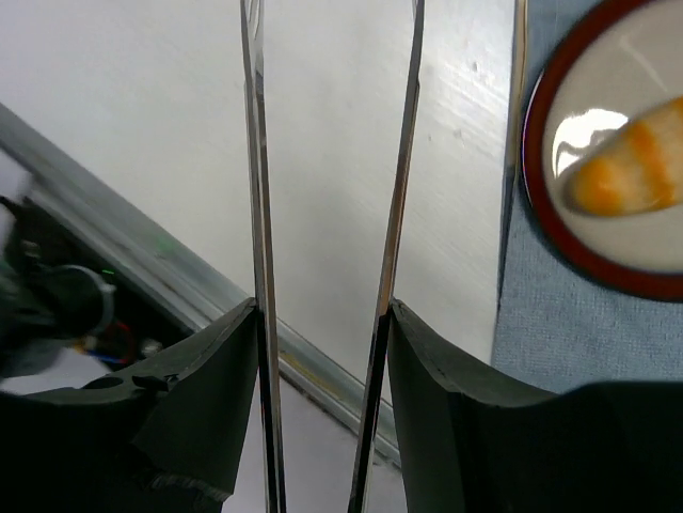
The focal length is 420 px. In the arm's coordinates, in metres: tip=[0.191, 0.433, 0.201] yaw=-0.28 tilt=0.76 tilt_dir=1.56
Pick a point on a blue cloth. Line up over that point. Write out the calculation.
Blue cloth: pixel (568, 331)
Spot straight below the gripper: (390, 248)
Offset right in the picture ≈ 0.130 m
Offset up in the picture ≈ -0.054 m
Picture right, in the arm's axes = (cos(yaw), sin(yaw)) = (cos(-0.28), sin(-0.28)) = (0.961, -0.276)
Picture up, in the arm's axes = (-sin(yaw), cos(yaw)) = (0.276, 0.961)
Move = offset right * picture right + offset up * picture up = 0.130 * (0.961, -0.276) + (-0.054) * (0.276, 0.961) = (0.110, -0.088) m
Goal = tip + move = (0.191, 0.433) + (0.110, -0.088) = (0.301, 0.345) m
Length of the move = sqrt(0.110^2 + (-0.088)^2) = 0.141 m
Already lined up (within 0.02 m)? 0.141 >= 0.02, so no
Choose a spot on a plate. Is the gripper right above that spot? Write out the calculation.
Plate: pixel (615, 68)
Spot straight below the gripper: (390, 248)
Offset right in the picture ≈ 0.137 m
Offset up in the picture ≈ 0.118 m
Picture right, in the arm's axes = (cos(yaw), sin(yaw)) = (cos(-0.28), sin(-0.28)) = (0.961, -0.276)
Picture up, in the arm's axes = (-sin(yaw), cos(yaw)) = (0.276, 0.961)
Move = offset right * picture right + offset up * picture up = 0.137 * (0.961, -0.276) + 0.118 * (0.276, 0.961) = (0.164, 0.076) m
Goal = tip + move = (0.191, 0.433) + (0.164, 0.076) = (0.355, 0.509) m
Length of the move = sqrt(0.164^2 + 0.076^2) = 0.181 m
Lined up (within 0.02 m)? 0.181 >= 0.02, so no
